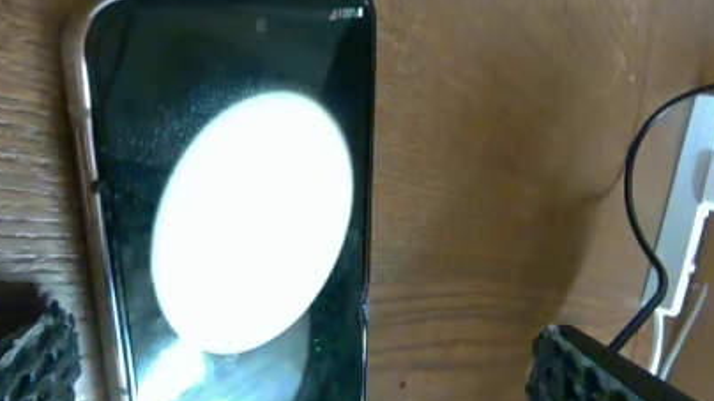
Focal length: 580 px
Which way should I jog the tool to line it up with the phone seen at (220,76), left or right? Answer: Left.
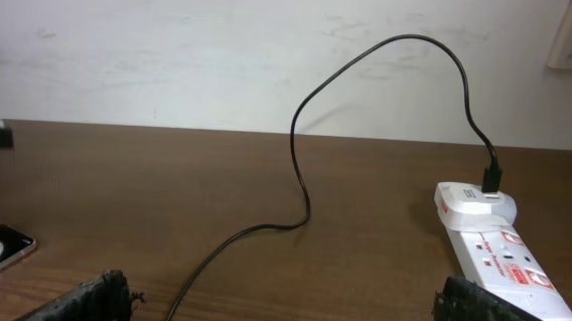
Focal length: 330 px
Which way should I jog the tool to line it up with the phone seen at (20,245), left or right? Answer: Left.
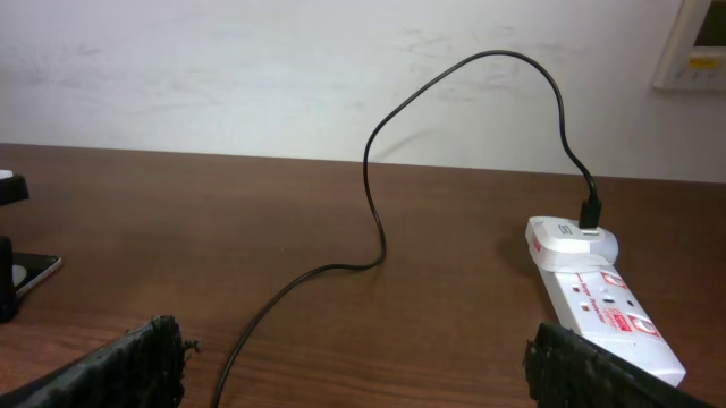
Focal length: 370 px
Which way should I jog the tool to line it up with the phone seen at (34,266), left or right? Answer: Left.
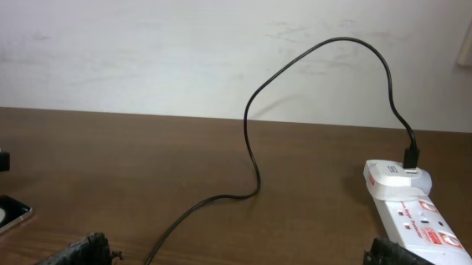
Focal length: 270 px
Which way should I jog the tool to line it up with the phone seen at (2,212), left or right? Answer: Left.
